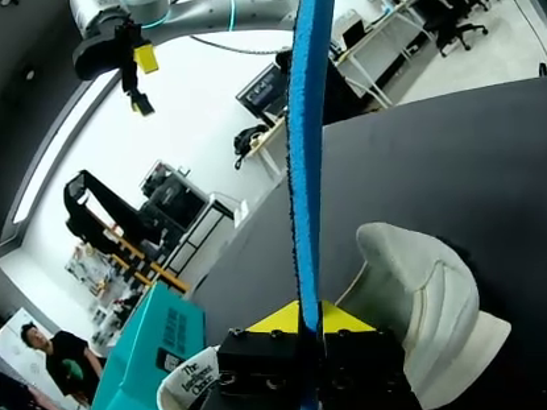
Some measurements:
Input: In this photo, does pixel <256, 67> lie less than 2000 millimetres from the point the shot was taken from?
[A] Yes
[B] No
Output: [B]
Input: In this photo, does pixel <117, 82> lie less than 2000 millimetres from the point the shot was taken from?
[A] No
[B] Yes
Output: [A]
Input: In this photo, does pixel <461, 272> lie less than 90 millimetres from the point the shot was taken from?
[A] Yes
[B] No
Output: [B]
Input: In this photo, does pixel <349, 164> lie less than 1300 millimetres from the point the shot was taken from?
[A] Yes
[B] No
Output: [A]
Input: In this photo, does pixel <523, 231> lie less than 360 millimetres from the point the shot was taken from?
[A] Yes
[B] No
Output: [A]
